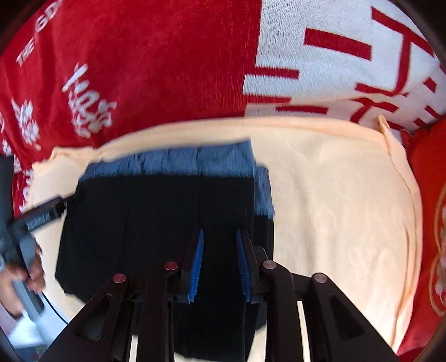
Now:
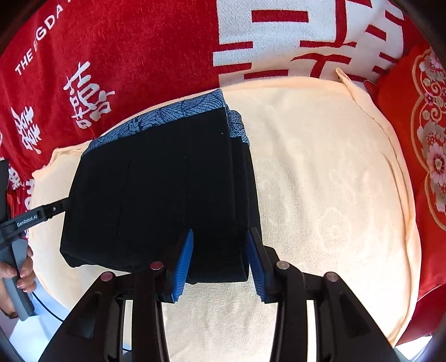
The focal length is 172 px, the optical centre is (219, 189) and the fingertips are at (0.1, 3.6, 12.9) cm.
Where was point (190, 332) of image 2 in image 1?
out of view
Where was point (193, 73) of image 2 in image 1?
[215, 96]
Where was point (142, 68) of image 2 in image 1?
[150, 82]
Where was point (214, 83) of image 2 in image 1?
[240, 111]
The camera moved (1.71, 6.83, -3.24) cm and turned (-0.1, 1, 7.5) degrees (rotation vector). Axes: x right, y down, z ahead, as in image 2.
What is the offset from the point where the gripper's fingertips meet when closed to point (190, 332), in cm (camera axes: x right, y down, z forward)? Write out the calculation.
Match in image 1: out of view, so can't triangulate
Estimated depth ≈ 16.3 cm
Right of the camera ≈ -3.7 cm
Down from the camera ≈ 18.5 cm
From the fingertips = (right, down, depth) - fingertips = (-3.7, 18.5, 16.3) - (0.1, 3.6, 12.9) = (-3.8, 14.9, 3.4) cm
Is that point where the fingertips would close? no
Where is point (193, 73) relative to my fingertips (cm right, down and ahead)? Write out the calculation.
Match in image 1: (215, 96)
Lens distortion: too large to triangulate
Estimated depth ≈ 21.5 cm
Right of the camera ≈ -3.9 cm
Down from the camera ≈ -17.7 cm
From the fingertips = (right, down, depth) - fingertips = (-3.9, -17.7, 21.5) - (0.1, 3.6, 12.9) = (-4.0, -21.3, 8.6) cm
Is that point where the fingertips would close? no
